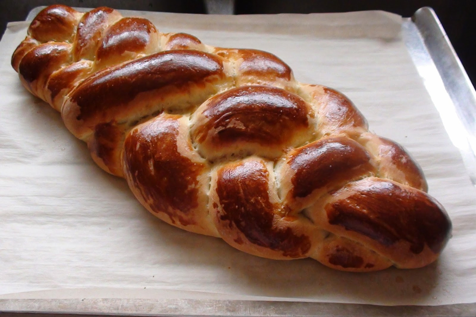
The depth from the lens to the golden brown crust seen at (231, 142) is 52 cm.
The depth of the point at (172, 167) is 53 cm.
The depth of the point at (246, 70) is 58 cm.
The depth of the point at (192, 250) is 54 cm.
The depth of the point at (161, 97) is 57 cm.
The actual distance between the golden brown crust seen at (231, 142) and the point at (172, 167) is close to 5 cm.
